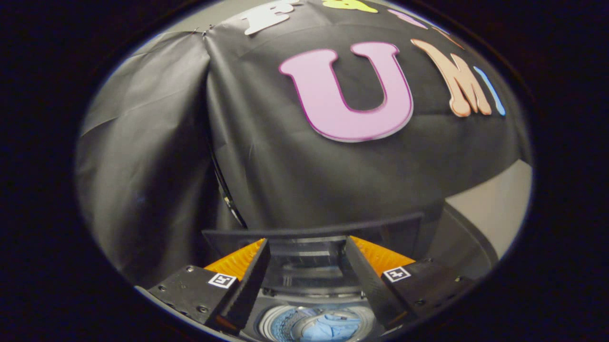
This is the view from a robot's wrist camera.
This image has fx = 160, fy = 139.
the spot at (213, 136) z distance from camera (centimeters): 43.9
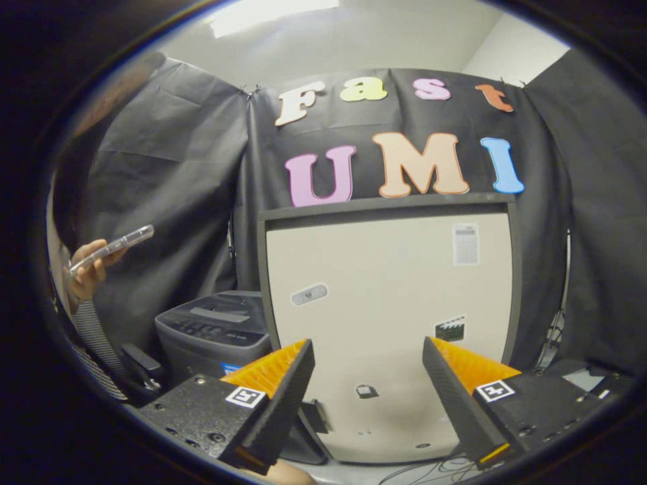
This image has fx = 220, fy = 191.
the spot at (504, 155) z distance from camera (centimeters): 61.5
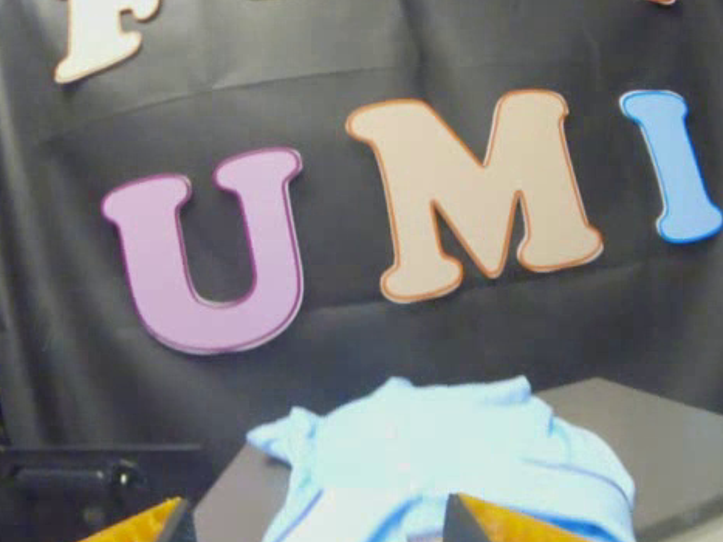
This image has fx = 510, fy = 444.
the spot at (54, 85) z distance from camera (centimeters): 65.5
